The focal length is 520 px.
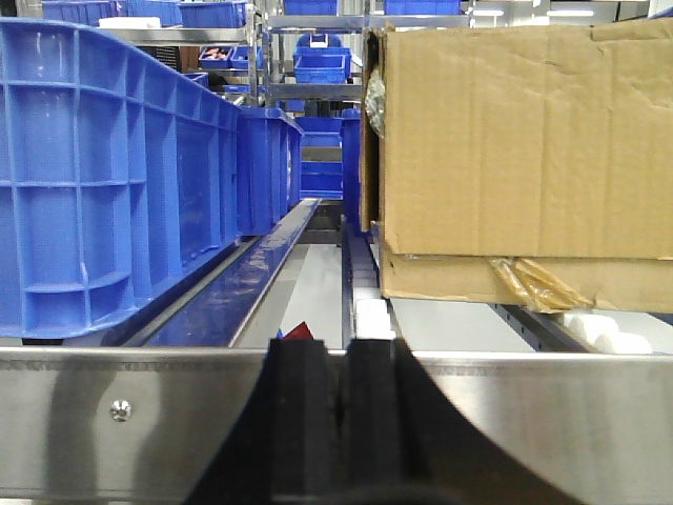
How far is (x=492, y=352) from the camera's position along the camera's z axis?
0.239 m

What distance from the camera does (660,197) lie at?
35.1 centimetres

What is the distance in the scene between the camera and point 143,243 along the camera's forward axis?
1.077ft

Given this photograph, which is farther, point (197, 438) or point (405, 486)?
point (197, 438)

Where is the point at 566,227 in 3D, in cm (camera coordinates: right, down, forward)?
(16.0, -0.5, 36.2)

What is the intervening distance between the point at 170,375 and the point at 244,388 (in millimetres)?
34

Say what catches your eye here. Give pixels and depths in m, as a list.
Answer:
- brown cardboard box (526, 138): 0.357 m
- silver rail (138, 422): 0.236 m
- big blue crate (106, 179): 0.293 m

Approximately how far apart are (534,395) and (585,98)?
0.698ft

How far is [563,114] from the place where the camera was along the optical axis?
352mm

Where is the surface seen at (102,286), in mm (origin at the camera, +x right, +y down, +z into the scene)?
(-127, 28, 285)

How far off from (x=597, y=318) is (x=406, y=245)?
0.140 meters

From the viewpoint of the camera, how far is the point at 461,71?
1.172 ft

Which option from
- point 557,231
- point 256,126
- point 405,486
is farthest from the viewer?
point 256,126

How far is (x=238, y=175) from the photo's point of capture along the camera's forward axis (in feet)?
2.163

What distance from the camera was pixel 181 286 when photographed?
1.355 feet

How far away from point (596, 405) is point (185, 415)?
185 millimetres

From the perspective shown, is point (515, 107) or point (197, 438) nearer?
point (197, 438)

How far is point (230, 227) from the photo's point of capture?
0.606m
